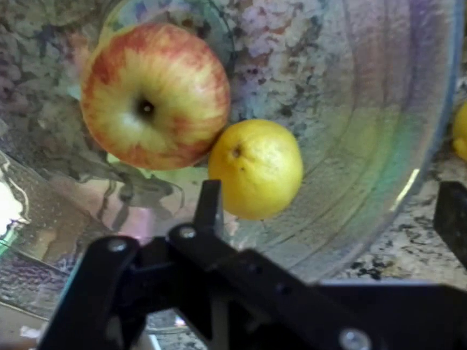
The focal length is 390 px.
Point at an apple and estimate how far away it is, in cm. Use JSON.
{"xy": [156, 101], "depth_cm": 20.1}
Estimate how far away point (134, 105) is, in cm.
20.5
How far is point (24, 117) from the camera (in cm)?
28.2
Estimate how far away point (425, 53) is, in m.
0.173
